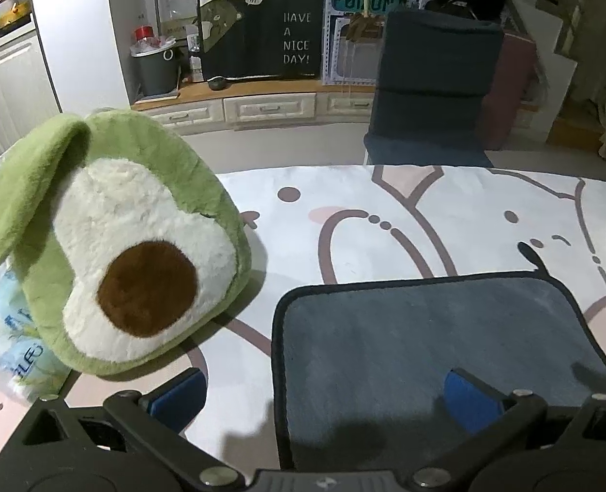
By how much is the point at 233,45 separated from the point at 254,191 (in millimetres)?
1617

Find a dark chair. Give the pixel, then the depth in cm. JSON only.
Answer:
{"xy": [433, 89], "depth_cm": 95.3}

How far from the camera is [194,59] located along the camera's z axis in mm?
1722

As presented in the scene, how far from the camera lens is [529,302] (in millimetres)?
287

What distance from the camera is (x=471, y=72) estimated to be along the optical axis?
91.4 cm

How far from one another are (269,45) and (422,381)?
1.83 meters

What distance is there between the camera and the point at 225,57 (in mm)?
1680

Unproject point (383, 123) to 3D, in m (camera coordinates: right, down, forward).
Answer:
(0.237, -0.378, 1.038)

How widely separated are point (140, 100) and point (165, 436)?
2.05 metres

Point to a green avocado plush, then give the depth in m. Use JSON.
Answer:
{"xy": [118, 249], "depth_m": 0.207}

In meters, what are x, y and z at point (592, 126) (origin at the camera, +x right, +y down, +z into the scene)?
(2.139, -0.986, 1.968)

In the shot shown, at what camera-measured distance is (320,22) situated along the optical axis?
156.2cm

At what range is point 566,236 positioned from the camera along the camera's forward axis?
0.36 m

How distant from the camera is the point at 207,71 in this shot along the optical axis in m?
1.73

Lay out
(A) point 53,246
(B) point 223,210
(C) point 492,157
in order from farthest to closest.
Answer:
(C) point 492,157 > (B) point 223,210 > (A) point 53,246

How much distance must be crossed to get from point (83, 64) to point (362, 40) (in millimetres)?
1418

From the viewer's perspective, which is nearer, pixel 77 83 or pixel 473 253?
pixel 473 253

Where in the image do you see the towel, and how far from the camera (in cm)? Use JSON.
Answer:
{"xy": [428, 346], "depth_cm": 25.9}

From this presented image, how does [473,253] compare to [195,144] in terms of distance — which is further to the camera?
[195,144]

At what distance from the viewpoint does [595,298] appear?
11.77 inches
